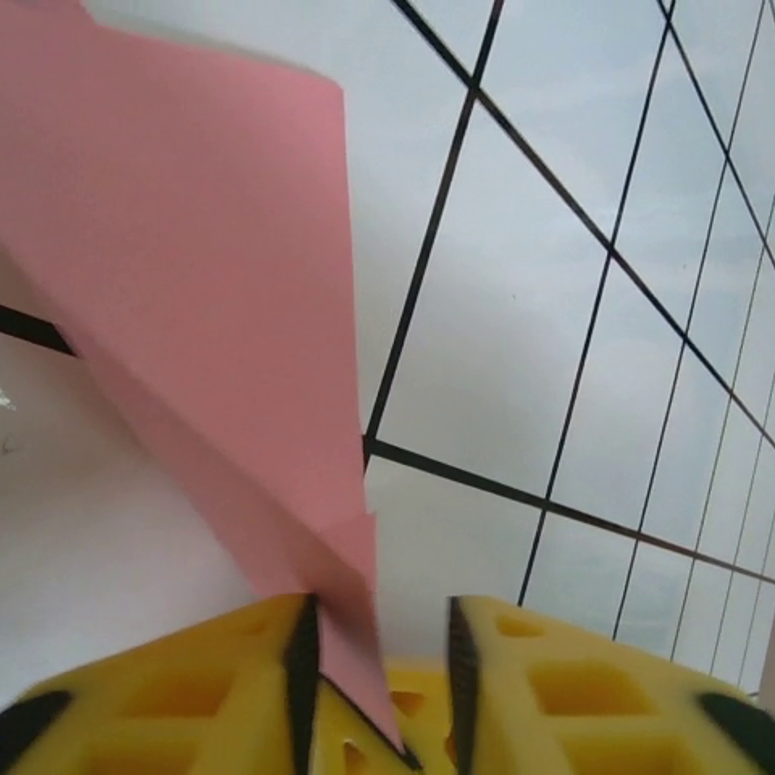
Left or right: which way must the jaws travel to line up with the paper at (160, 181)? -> left
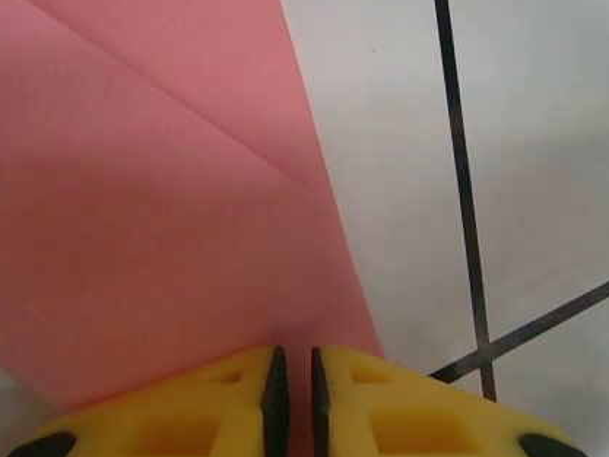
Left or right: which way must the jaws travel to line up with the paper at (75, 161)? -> left
